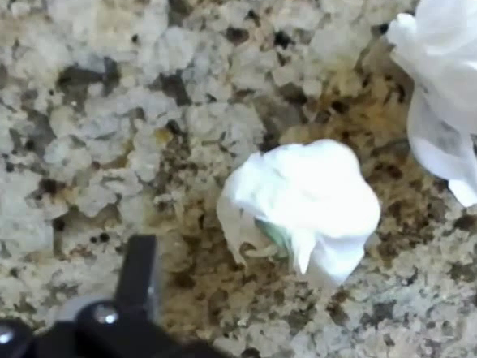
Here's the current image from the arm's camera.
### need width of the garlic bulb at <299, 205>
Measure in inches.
Around 2.0 inches, I'd say.

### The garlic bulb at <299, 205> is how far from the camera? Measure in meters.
The depth is 0.181 meters.

